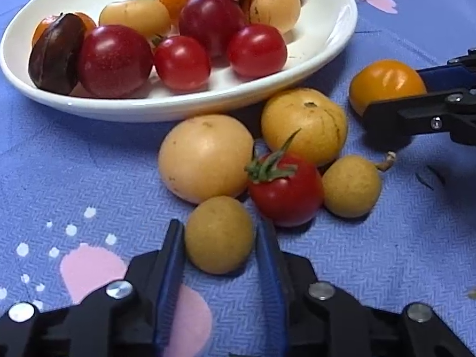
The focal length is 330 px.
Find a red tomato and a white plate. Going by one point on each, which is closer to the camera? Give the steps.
Red tomato: pixel (181, 61), depth ≈ 16.3 cm
White plate: pixel (324, 30), depth ≈ 20.9 cm
Depths: 16.3 < 20.9
Answer: red tomato
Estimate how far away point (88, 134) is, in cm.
17.0
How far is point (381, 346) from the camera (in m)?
0.06
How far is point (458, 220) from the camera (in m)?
0.13
